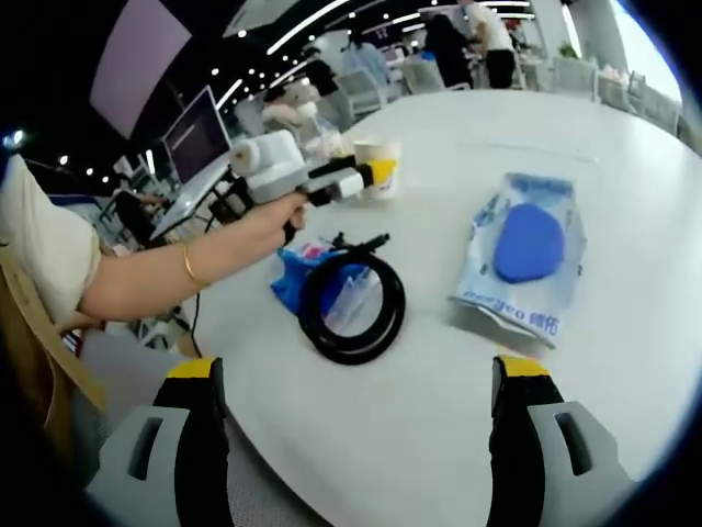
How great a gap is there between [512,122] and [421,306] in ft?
1.671

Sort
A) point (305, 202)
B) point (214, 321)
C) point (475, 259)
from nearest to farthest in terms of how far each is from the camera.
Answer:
point (475, 259) → point (305, 202) → point (214, 321)

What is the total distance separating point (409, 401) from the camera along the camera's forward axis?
15.3 centimetres

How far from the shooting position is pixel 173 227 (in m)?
0.449

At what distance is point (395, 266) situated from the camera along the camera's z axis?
0.252 meters

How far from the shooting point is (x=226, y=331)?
0.955 ft

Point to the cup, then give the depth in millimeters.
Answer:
(377, 165), 281 millimeters

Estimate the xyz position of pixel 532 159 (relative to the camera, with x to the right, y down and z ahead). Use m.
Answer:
(0.291, -0.164, 0.274)

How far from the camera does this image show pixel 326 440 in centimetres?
15.0

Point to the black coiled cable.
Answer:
(351, 306)

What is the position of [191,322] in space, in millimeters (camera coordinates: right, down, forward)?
(-309, 118, 348)

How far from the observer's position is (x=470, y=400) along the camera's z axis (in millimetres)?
134

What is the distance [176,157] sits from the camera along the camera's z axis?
1.937 ft

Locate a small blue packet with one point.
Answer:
(298, 280)

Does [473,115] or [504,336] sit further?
[473,115]

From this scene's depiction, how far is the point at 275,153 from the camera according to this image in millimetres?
209

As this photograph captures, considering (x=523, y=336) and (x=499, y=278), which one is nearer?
(x=523, y=336)

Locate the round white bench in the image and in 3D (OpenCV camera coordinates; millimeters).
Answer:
(439, 439), at (60, 130, 122)

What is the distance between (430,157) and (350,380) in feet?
1.265

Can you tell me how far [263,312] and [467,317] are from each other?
24.4 centimetres

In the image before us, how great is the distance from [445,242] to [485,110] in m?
0.540
